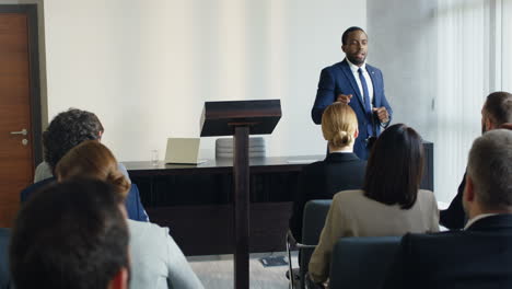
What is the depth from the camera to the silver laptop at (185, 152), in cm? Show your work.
Edges: (165, 151), (199, 151)
Actual span across the view ≈ 25.5 cm
Span in pixels = 199 - 165 = 34 px
Focal length ≈ 660 px
Distance = focal length · actual span / span in pixels = 660 · 25.5 / 34 = 495.0 cm
